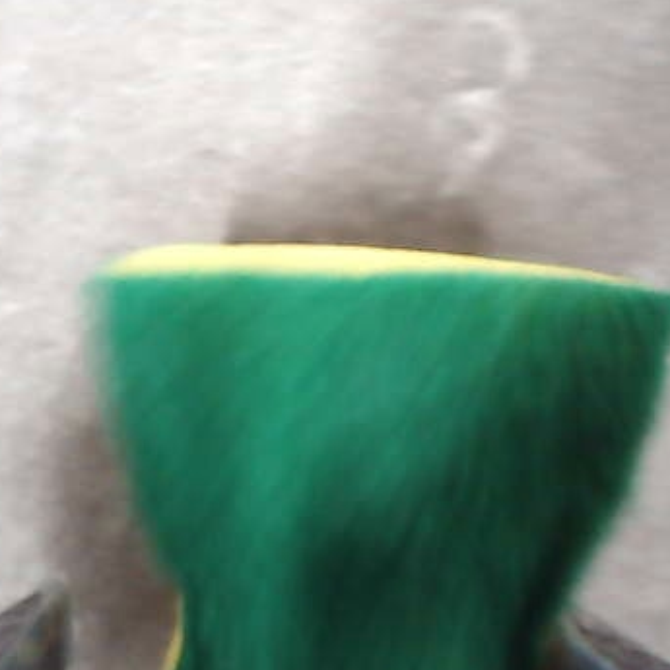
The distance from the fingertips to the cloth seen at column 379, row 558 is 0.036m.
